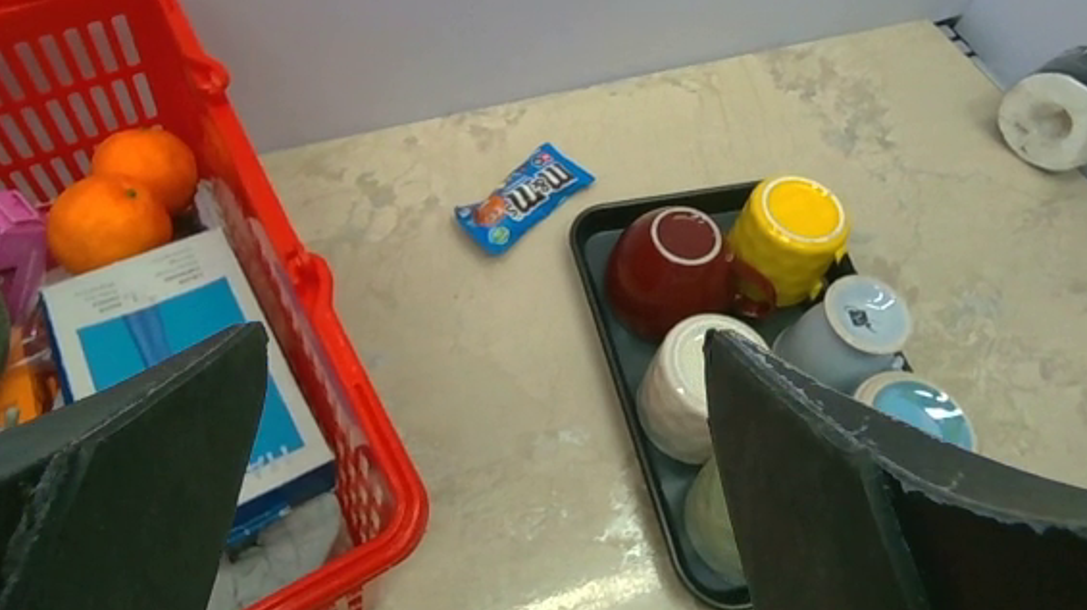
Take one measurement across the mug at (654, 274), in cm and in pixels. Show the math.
True span: about 11.1 cm
Endpoints: (605, 286), (734, 257)
Apparent span = sqrt((734 - 605)^2 + (286 - 257)^2) = 132 px
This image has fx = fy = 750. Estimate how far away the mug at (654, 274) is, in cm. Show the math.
Distance from the camera = focal length * true span / apparent span = 750 * 11.1 / 132 = 63.1 cm
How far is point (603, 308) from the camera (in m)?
0.65
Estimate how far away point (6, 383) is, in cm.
47.0
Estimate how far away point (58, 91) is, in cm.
53.5
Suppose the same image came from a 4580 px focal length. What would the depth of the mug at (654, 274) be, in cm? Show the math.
Distance from the camera = focal length * true span / apparent span = 4580 * 11.1 / 132 = 385.1 cm
